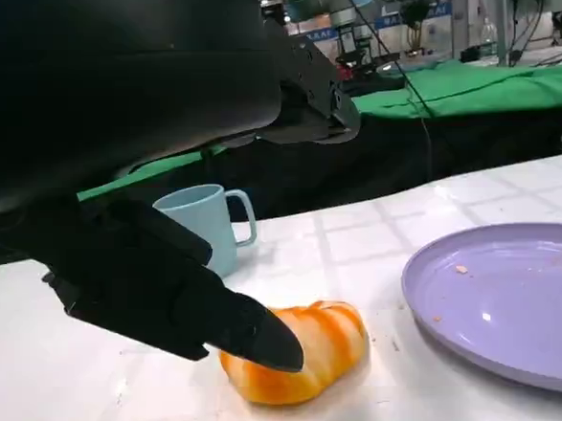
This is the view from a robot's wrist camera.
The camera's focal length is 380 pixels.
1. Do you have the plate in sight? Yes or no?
yes
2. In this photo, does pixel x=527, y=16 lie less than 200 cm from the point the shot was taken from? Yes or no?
yes
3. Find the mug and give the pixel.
x=204, y=223
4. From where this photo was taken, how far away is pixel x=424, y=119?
about 72.7 cm
